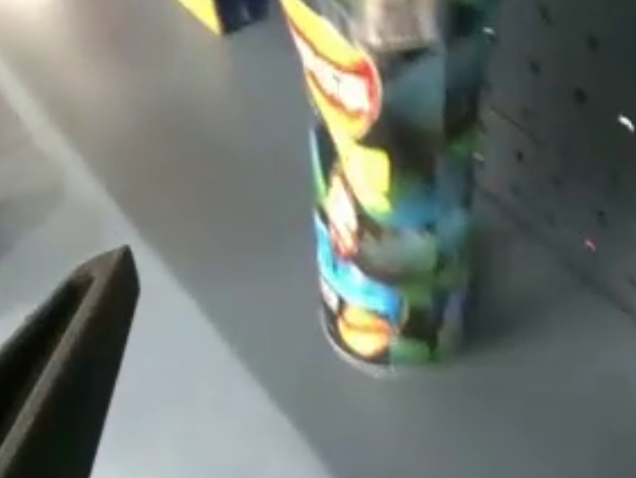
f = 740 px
**the depth at pixel (623, 227), in inches?**
roughly 12.1 inches

**Find the depth of pixel (566, 37). Report lengths in inches.**
roughly 11.0 inches

**I need to know: is pixel (78, 331) over 7.3 inches from the camera?**
nope

